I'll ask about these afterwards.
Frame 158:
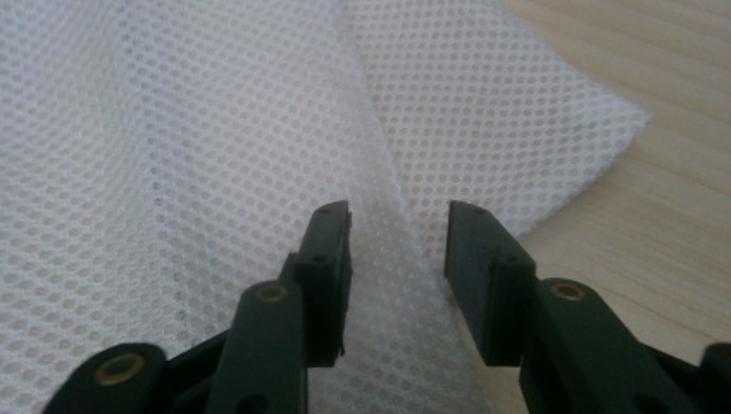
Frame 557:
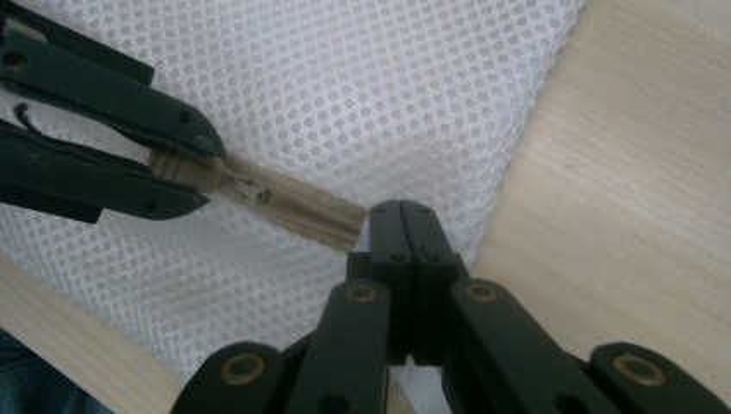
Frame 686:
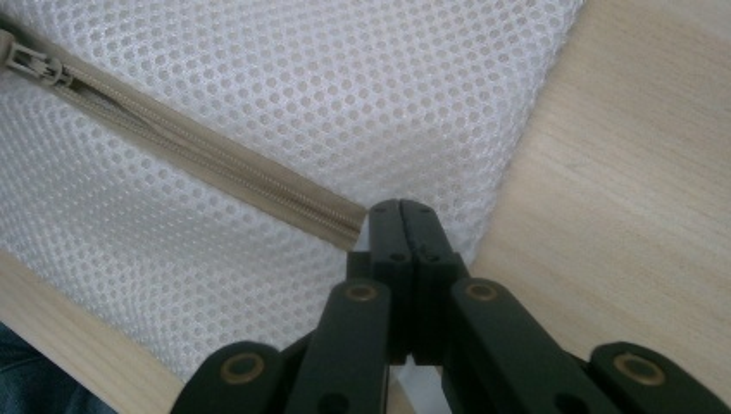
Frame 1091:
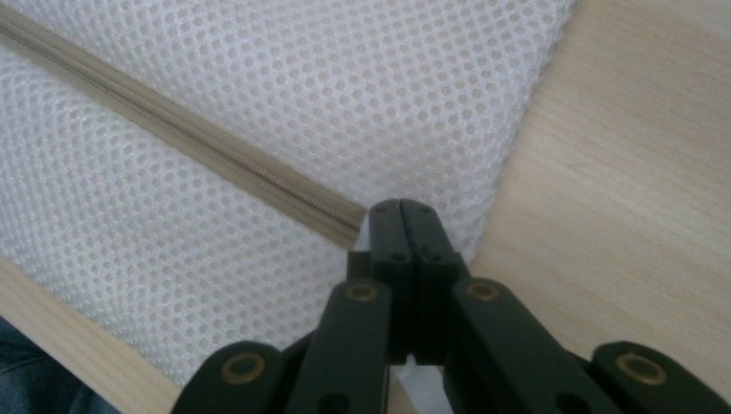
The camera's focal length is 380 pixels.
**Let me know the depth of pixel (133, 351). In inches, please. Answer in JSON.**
{"answer_in": 5.6}

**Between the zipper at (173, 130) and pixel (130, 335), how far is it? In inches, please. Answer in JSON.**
{"answer_in": 3.1}

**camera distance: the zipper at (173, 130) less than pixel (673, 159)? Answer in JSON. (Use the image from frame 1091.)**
{"answer": false}

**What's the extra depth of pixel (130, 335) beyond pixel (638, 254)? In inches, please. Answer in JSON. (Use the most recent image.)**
{"answer_in": 0.9}

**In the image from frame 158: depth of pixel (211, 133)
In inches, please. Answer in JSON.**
{"answer_in": 4.9}

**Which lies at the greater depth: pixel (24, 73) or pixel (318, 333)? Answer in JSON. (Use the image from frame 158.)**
{"answer": "pixel (24, 73)"}

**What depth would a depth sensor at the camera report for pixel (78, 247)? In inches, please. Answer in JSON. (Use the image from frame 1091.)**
{"answer_in": 5.6}

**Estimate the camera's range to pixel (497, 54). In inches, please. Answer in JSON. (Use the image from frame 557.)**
{"answer_in": 4.3}

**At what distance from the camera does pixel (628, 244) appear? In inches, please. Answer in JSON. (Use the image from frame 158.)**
{"answer_in": 5.6}

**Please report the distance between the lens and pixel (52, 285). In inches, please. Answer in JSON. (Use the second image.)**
{"answer_in": 5.0}

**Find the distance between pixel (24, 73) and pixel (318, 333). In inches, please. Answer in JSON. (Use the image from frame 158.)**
{"answer_in": 6.1}

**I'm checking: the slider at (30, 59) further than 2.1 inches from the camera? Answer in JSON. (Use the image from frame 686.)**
{"answer": true}

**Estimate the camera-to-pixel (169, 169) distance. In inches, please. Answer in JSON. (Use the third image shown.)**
{"answer_in": 4.9}

